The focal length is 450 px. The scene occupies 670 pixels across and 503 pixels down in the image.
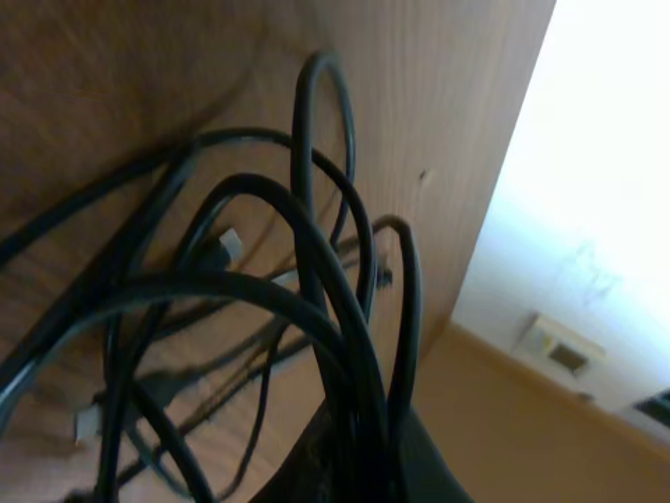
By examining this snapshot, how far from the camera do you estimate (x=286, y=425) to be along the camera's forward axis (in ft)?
1.052

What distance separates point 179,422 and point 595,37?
41.0 cm

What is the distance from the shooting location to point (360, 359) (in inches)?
3.18

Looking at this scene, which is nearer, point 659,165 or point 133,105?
point 133,105

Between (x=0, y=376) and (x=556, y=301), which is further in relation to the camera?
(x=556, y=301)

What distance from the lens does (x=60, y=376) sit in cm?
12.9

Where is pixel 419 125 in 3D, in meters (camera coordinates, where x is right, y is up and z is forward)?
(0.049, 0.072, 0.257)

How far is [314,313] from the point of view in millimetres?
85

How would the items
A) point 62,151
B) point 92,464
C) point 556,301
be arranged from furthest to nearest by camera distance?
point 556,301 > point 92,464 > point 62,151

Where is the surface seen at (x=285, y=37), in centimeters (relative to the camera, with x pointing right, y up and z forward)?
(-1.4, 6.4, 13.6)

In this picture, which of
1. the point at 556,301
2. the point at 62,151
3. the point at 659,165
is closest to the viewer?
the point at 62,151

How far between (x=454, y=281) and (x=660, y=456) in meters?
0.546

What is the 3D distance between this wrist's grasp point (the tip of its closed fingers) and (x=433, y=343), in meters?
0.851

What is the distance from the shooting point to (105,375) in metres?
0.140

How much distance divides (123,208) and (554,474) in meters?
0.916

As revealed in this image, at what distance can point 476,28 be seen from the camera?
25.6 centimetres

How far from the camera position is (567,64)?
391 millimetres

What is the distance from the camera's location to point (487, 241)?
666mm

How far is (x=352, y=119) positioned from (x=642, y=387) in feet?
2.527

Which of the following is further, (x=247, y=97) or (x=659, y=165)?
(x=659, y=165)

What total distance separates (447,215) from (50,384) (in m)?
0.358

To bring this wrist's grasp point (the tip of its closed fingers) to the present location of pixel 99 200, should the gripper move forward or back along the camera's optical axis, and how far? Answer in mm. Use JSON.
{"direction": "forward", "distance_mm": 19}

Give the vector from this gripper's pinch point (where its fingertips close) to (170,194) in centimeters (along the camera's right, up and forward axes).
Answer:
(-5.1, 4.9, 2.9)

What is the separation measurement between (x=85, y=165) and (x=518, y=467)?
0.908 meters

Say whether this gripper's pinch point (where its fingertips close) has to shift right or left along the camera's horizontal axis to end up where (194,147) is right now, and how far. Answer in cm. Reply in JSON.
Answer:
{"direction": "left", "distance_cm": 4.5}

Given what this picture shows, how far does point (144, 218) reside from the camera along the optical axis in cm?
12.2

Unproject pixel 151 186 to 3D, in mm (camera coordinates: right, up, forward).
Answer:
(-48, 17, 124)
